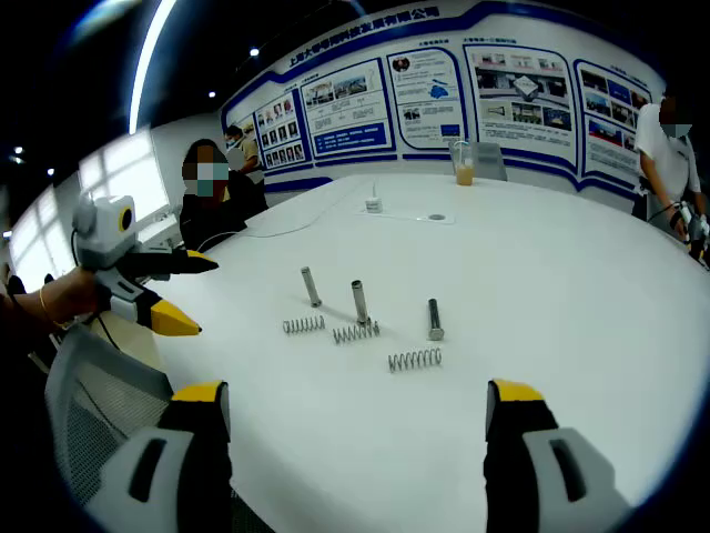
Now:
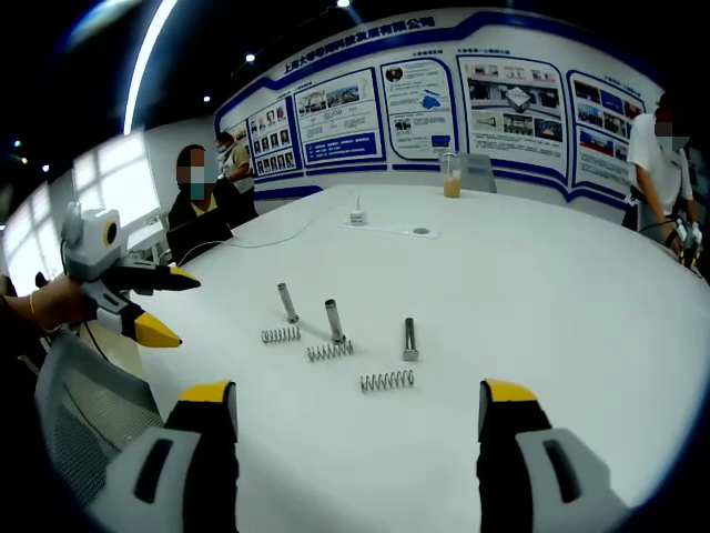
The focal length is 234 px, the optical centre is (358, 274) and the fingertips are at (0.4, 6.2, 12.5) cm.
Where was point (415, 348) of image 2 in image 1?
[440, 327]
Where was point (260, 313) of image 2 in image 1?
[281, 301]
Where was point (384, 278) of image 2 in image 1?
[404, 261]
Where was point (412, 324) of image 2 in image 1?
[436, 305]
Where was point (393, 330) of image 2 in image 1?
[417, 311]
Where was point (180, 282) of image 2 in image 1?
[198, 265]
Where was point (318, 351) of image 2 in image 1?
[344, 332]
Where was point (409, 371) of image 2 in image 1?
[437, 349]
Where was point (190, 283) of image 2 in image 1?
[209, 265]
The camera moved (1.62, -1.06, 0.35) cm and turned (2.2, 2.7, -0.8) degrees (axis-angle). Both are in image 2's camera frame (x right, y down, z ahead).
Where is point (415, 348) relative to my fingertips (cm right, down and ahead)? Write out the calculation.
Same point in image 1: (440, 327)
Lens distortion: too large to triangulate
Depth by eye ≈ 24.7 cm
Right of the camera ≈ 6.3 cm
Down from the camera ≈ 8.2 cm
From the fingertips = (right, down, depth) - fingertips = (6.3, 8.2, 24.7) - (0.4, 6.2, 12.5) = (5.9, 2.0, 12.2) cm
Between the fingers? no
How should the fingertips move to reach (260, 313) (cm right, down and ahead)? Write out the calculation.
Same point in image 1: (281, 301)
Lens distortion: small
Corrected for the turn = (281, 301) rotated by (-2.2, -2.7, 0.8) degrees = (268, 310)
Disparity in x = 268 - 260 = 8 px, too small to triangulate
Depth by eye ≈ 33.4 cm
Right of the camera ≈ -15.2 cm
Down from the camera ≈ 6.0 cm
From the fingertips = (right, down, depth) - fingertips = (-15.2, 6.0, 33.4) - (0.4, 6.2, 12.5) = (-15.6, -0.2, 20.9) cm
Between the fingers? no
